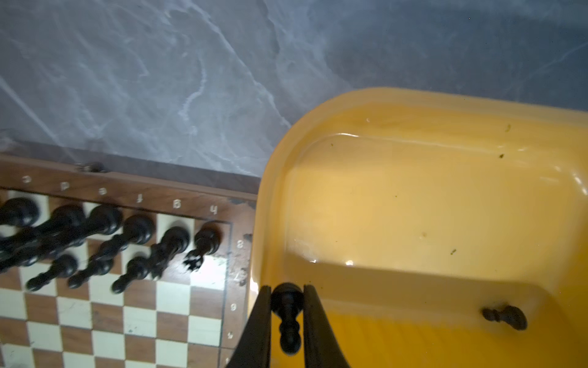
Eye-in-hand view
* **viewer distance to the surface at x=520, y=211:** 0.15 m
* **the black pawn at pixel x=287, y=310 distance to camera:** 0.08 m
* **closer to camera (the surface at x=140, y=233 vs the surface at x=381, y=336):** the surface at x=140, y=233
* **the surface at x=62, y=89 camera distance:** 0.14 m
* **camera depth of the surface at x=231, y=285:** 0.16 m
* **the surface at x=99, y=70 observed depth:** 0.14 m
* **the surface at x=164, y=100 camera depth:** 0.14 m
